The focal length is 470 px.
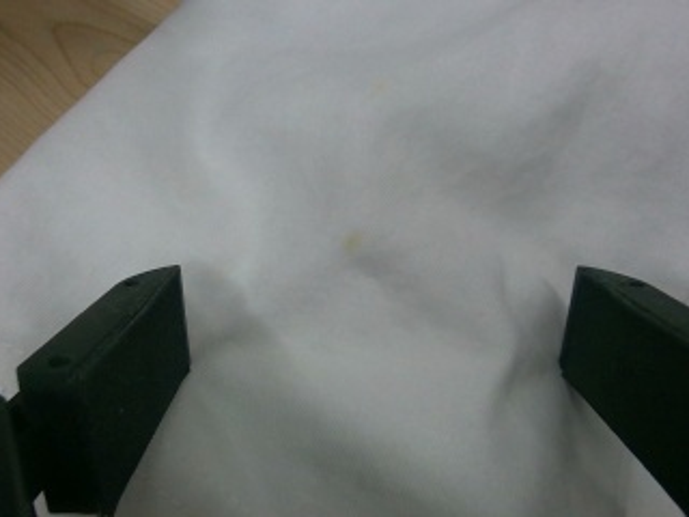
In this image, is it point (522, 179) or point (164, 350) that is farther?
point (522, 179)

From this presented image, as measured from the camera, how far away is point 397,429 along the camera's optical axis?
0.106 meters

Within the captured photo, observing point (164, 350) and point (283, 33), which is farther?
point (283, 33)

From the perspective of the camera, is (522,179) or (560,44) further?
(560,44)

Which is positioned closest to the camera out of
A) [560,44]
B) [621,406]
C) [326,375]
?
[621,406]

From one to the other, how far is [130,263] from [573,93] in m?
0.139

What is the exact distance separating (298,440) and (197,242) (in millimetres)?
56

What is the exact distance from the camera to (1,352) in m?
0.109

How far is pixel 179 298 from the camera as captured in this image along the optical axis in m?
0.088

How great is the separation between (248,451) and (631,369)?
3.02 inches

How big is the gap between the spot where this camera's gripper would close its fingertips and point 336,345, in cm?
1.7

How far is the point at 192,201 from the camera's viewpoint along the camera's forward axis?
127 millimetres

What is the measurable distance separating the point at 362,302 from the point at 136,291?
0.182 ft

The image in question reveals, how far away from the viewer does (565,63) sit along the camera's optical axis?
0.150 m

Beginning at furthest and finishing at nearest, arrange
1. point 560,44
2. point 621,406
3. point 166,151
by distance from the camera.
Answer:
point 560,44 → point 166,151 → point 621,406

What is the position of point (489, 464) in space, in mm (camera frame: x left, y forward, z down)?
(-32, 104, 46)

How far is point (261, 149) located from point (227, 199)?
18 mm

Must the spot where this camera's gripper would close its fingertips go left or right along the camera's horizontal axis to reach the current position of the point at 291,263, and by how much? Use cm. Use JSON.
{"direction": "left", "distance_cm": 2.0}

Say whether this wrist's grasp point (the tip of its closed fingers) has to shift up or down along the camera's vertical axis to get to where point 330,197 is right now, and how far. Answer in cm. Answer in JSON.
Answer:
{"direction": "up", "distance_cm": 2.3}

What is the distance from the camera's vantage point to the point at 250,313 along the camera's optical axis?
11.5 centimetres

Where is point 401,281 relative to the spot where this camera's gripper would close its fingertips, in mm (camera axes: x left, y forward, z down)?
(-8, 7, -1)

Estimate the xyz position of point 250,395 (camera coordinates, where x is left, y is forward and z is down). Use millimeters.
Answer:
(22, 108, 32)

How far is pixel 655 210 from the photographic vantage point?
13.1 centimetres

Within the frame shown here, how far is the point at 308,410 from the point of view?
10.7 cm

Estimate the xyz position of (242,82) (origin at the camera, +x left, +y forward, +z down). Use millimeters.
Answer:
(31, 143, -54)

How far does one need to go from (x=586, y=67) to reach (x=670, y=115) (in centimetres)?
2.9

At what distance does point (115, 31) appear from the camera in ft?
0.491
